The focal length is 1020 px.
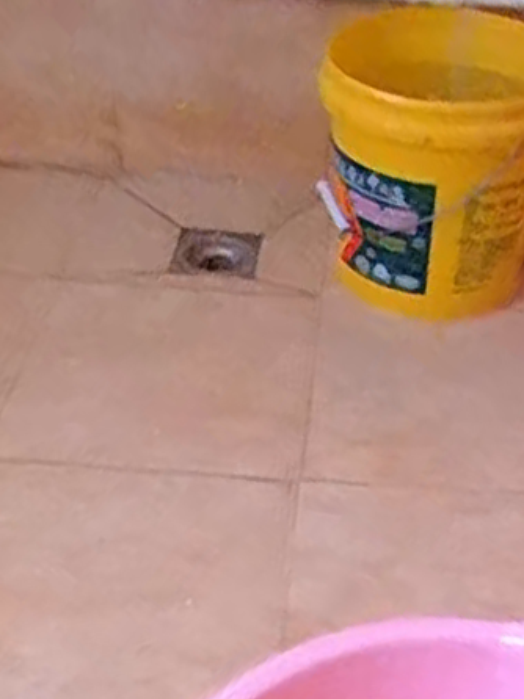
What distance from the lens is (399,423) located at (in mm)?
1003

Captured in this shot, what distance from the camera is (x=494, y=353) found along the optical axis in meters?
1.123

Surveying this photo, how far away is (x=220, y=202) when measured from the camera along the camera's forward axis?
1440 mm

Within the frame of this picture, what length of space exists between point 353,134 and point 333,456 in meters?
0.342

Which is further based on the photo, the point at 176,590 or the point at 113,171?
the point at 113,171

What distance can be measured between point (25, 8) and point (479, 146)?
680 millimetres

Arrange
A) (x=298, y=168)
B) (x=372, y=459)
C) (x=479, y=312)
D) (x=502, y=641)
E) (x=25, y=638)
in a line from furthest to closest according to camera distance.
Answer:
(x=298, y=168), (x=479, y=312), (x=372, y=459), (x=25, y=638), (x=502, y=641)

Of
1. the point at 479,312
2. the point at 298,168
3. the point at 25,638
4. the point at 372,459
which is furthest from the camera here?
the point at 298,168

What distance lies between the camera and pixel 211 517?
0.901 metres

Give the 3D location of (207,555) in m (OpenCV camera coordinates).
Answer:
(-0.045, 0.174, 0.855)

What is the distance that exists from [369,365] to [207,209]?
1.534 ft

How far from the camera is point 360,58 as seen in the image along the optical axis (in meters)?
1.304

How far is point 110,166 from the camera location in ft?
4.769

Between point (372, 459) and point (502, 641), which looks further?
point (372, 459)

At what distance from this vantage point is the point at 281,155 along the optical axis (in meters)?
1.389

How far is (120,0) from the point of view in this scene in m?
1.349

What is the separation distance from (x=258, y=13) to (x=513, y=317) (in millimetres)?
510

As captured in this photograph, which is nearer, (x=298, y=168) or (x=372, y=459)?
(x=372, y=459)

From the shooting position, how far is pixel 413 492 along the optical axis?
0.926 meters

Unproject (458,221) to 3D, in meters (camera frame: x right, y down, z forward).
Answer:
(0.210, -0.136, 1.077)

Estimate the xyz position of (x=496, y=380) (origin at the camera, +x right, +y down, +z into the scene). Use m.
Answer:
(0.255, 0.033, 1.087)

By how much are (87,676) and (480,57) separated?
2.762ft

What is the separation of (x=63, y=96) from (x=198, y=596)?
86.1cm
